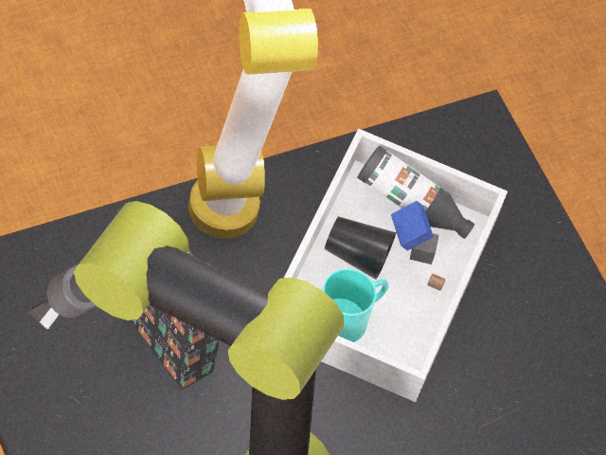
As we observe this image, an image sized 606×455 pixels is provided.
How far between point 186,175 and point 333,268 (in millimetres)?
947

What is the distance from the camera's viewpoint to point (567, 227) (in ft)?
12.194

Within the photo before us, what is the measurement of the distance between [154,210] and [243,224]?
0.603 metres

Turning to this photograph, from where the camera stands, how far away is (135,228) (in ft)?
9.793

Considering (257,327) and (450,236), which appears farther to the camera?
(450,236)

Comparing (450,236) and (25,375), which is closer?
(25,375)

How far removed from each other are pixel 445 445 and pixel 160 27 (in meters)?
1.511

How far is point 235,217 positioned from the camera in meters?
3.599

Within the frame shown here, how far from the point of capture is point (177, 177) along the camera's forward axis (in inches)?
176.98

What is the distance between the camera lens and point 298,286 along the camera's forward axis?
9.597ft

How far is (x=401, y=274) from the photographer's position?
3.623m

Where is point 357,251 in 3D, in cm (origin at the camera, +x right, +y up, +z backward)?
(8.5, -3.8, -355.9)

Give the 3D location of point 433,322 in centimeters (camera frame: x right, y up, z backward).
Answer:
(20.5, -15.0, -358.3)

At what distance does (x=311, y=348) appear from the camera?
2897 millimetres

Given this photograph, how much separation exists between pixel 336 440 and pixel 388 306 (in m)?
0.253

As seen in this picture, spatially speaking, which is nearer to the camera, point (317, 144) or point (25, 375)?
point (25, 375)

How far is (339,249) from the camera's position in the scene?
3571 mm
